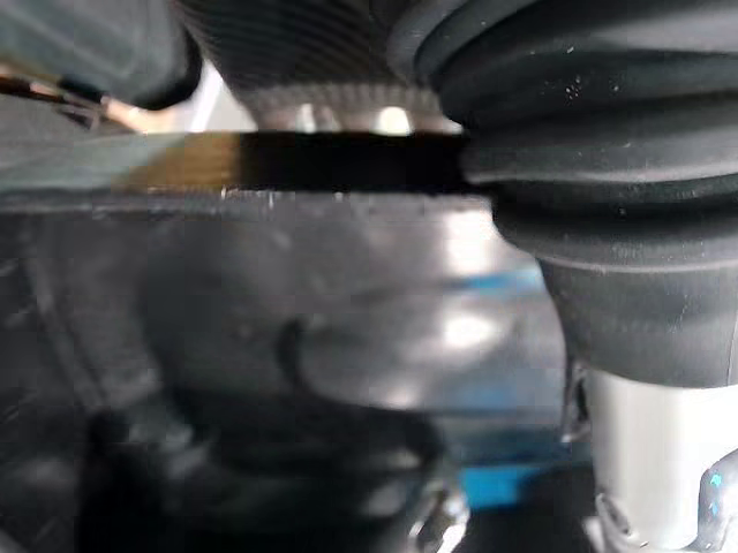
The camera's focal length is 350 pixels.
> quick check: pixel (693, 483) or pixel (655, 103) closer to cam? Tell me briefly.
Pixel (655, 103) is closer.
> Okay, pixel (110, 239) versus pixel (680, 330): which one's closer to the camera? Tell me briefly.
Pixel (680, 330) is nearer.
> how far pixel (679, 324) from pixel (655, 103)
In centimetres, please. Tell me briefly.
Estimated: 3.9 centimetres.
